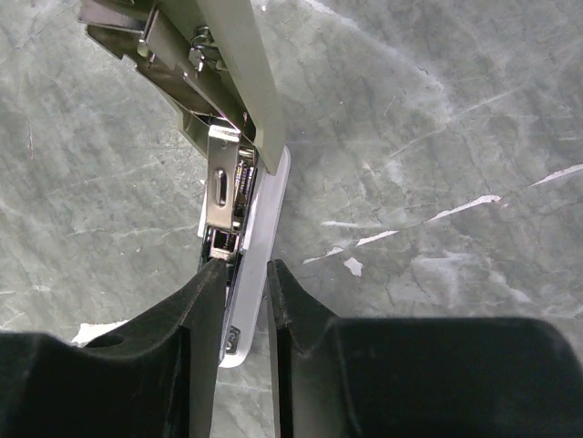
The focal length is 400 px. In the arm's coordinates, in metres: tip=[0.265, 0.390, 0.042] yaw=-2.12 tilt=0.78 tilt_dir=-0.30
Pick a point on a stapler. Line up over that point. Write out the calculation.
Stapler: at (188, 40)
Where the gripper would land: (255, 259)
Gap right in the image ~ 0.004 m
Gap up in the image ~ 0.064 m
Image right, in the arm's axes = (cos(yaw), sin(yaw)) = (cos(-2.12), sin(-2.12)) = (-0.522, -0.853)
Image up, in the arm's axes = (-sin(yaw), cos(yaw)) = (0.853, -0.522)
Move = gap right * image right + gap up * image up = 0.004 * (-0.522, -0.853) + 0.064 * (0.853, -0.522) = (0.053, -0.037) m
Goal = tip + move = (0.265, 0.390) + (0.053, -0.037) = (0.318, 0.353) m
Length of the move = sqrt(0.053**2 + (-0.037)**2) = 0.065 m
Lined up before the move (within 0.02 m)? 0.065 >= 0.02, so no
